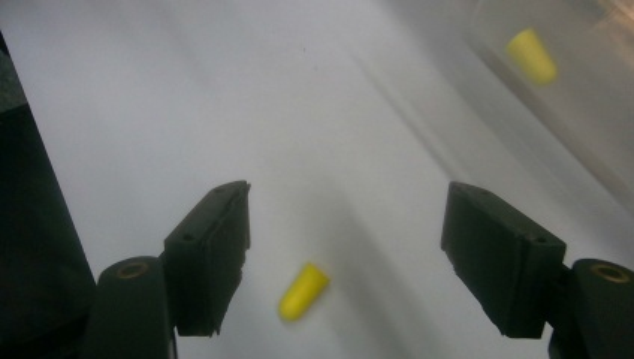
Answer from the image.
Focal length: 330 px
[request] I'd like the distance from the camera to the loose earplug @ column 302, row 292. (in millimeters) No need to be exact. Leave out the unit.
[reply] 135
[request] Tell me the distance from the viewpoint to point column 257, row 126. (in millimeters) No need to be exact. Leave out the unit.
[reply] 169
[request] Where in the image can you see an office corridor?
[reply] not in this picture
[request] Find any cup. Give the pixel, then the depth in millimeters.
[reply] cup not found
